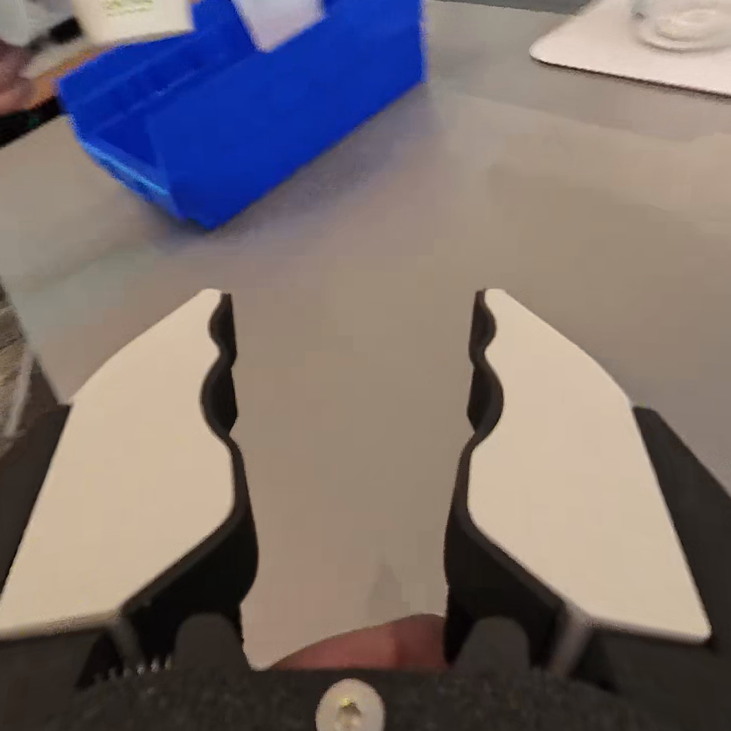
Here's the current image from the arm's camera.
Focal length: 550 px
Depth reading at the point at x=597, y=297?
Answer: about 30.7 cm
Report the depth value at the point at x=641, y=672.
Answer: about 5.9 cm
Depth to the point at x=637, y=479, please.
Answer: about 7.9 cm
